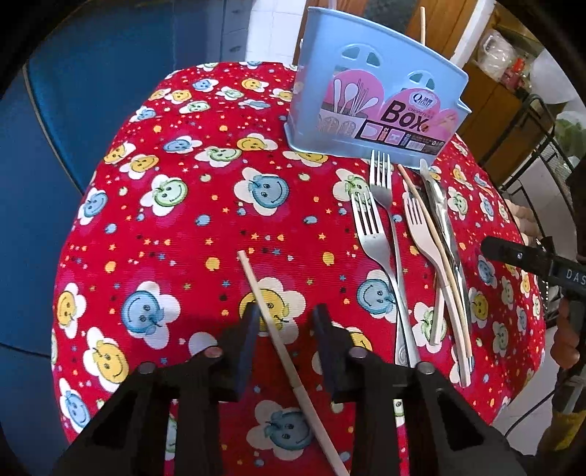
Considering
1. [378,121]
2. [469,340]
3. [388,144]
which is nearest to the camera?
[469,340]

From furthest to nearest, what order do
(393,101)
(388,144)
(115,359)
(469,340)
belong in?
(388,144) → (393,101) → (469,340) → (115,359)

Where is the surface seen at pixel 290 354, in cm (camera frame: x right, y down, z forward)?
(0.2, 5.8, 11.7)

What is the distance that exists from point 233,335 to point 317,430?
0.076 metres

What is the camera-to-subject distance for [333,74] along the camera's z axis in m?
0.132

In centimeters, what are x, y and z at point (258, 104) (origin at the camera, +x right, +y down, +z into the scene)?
(-3.6, -18.1, 23.6)

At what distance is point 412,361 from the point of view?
4.87 inches

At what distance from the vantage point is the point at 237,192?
15.5 centimetres

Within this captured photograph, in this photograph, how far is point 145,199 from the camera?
0.144 metres

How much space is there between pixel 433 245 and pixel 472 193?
5.89 inches

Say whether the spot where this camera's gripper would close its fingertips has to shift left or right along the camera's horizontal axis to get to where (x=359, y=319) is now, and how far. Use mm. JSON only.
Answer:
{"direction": "right", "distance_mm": 45}

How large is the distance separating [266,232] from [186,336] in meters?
0.082

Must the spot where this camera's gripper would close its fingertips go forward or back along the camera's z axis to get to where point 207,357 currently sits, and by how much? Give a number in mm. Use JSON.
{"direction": "back", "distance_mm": 57}

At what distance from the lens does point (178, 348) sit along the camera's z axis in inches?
4.18

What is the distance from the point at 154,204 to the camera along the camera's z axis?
0.142 meters

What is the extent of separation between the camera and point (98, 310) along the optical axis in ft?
0.343

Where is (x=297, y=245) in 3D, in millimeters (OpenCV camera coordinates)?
(6, -3, 148)

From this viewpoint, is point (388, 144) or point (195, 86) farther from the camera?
point (195, 86)

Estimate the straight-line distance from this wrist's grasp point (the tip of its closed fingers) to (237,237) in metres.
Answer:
0.055

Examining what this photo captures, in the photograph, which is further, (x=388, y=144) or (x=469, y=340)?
(x=388, y=144)

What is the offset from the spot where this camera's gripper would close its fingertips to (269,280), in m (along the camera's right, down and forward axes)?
(-0.011, -0.017, 0.004)

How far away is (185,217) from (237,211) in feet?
0.118

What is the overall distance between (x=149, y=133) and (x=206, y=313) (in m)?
0.210

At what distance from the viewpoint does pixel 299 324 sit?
126mm

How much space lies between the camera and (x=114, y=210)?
136mm

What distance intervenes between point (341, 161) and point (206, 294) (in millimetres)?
153

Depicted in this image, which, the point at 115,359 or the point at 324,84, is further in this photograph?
the point at 324,84
